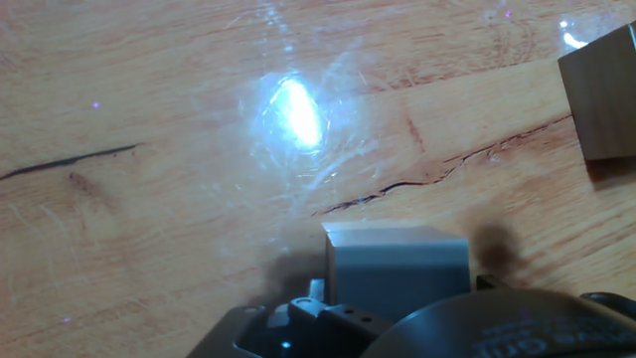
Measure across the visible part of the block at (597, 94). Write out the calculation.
Real span ~ 6.3 cm
Edges: (597, 40), (597, 158)
Apparent span = 158 - 40 = 118 px
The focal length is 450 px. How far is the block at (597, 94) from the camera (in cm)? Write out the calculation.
Depth = focal length * real span / apparent span = 450 * 6.3 / 118 = 24.0 cm
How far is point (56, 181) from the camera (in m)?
0.240
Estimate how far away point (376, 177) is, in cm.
25.1
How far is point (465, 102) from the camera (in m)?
0.255
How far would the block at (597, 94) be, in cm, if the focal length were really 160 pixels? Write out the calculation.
Depth = focal length * real span / apparent span = 160 * 6.3 / 118 = 8.5 cm
